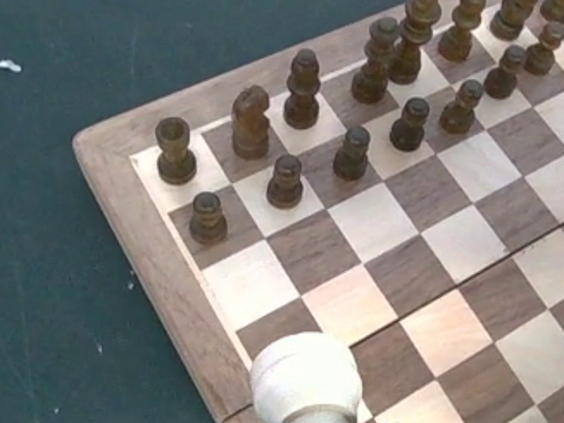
How much distance lies between point 411,11 and point 116,225, point to point? Report lengths in cm.
15.7 centimeters
Range to point 438,130? Report lengths in cm.
Close to 32.2 centimeters.
From where the camera is, is point 116,225 the more distant one compared to point 23,118?
no
Determine whether point 169,297 is positioned at a distance of less than 20 centimeters from the camera.
no
What's the depth of point 401,114 in this frame? Report lengths in cm.
Somewhere near 30.5 centimeters.
Between point 318,192 and point 401,114, how far is it? Report lengths in cm.
Roughly 5.1 centimeters.
Let me know the depth of point 411,11. Report lengths in cm.
Roughly 29.7 centimeters from the viewpoint.
